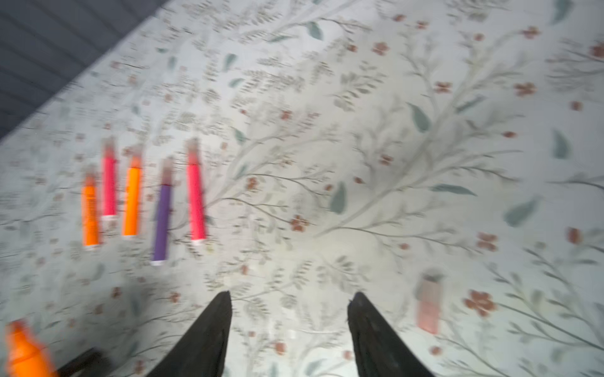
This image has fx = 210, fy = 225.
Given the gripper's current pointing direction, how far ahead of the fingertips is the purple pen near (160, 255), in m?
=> 0.142 m
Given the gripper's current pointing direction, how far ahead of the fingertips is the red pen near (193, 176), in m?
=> 0.192 m
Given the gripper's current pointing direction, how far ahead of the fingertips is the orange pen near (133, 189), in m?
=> 0.214 m
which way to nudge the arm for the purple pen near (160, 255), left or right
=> left
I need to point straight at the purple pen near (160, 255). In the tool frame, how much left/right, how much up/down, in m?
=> left 0.163 m, down 0.110 m
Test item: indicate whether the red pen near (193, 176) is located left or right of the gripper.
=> left
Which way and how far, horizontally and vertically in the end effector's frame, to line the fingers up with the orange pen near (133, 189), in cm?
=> left 22.7 cm, down 5.8 cm
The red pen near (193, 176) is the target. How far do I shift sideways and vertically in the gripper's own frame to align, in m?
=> left 0.124 m, down 0.028 m
